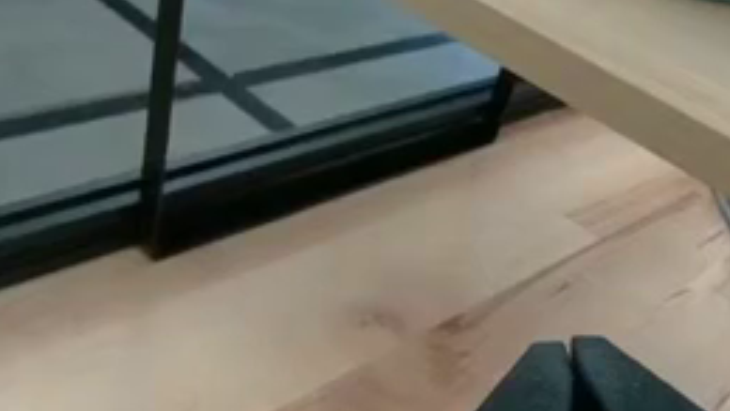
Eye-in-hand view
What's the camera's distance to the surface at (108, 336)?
31.0 cm

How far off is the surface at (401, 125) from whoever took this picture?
43.2 cm

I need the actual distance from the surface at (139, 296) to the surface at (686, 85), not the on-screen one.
20.9 cm

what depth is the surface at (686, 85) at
19.4 cm

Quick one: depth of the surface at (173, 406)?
29.0 cm

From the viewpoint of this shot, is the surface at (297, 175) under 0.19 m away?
no

